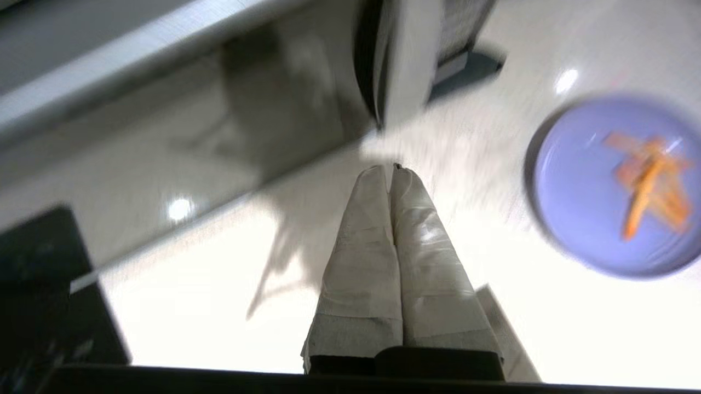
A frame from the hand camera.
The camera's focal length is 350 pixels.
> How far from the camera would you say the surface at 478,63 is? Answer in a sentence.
Relative to the camera, the surface at 478,63 sits at a depth of 15.2 in.
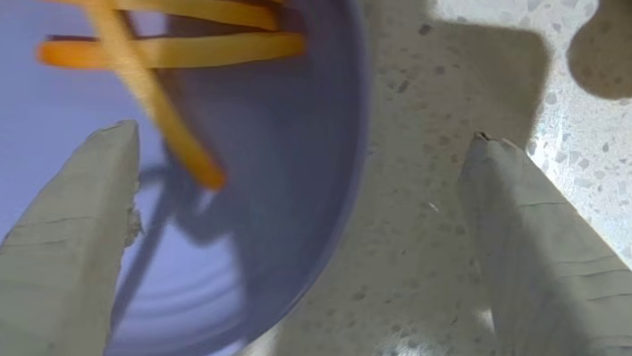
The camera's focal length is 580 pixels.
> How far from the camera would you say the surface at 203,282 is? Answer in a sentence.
Relative to the camera, the surface at 203,282 sits at a depth of 8.1 in.
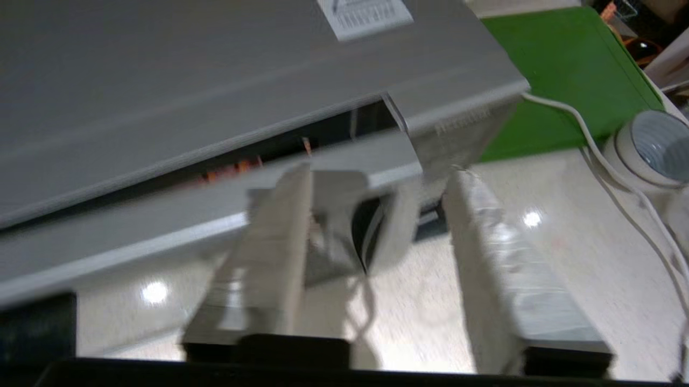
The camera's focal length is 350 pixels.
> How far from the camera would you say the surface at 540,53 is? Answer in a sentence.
Relative to the camera, the surface at 540,53 sits at a depth of 23.5 in.
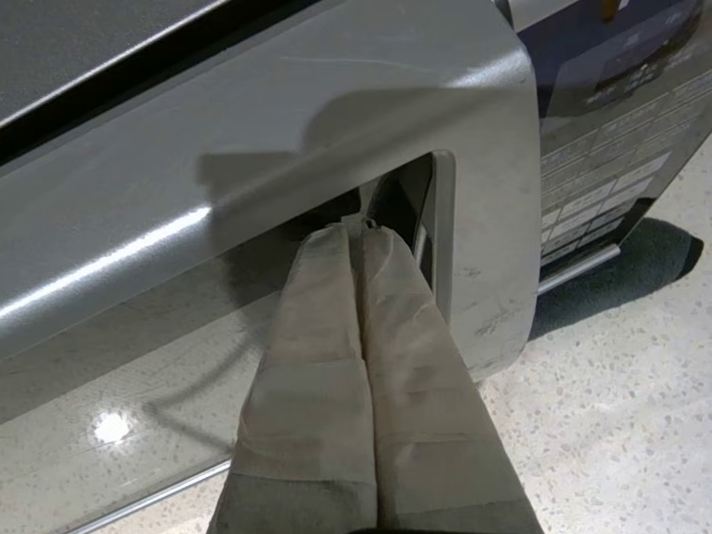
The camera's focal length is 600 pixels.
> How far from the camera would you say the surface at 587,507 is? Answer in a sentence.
Relative to the camera, the surface at 587,507 sits at a depth of 12.8 in.
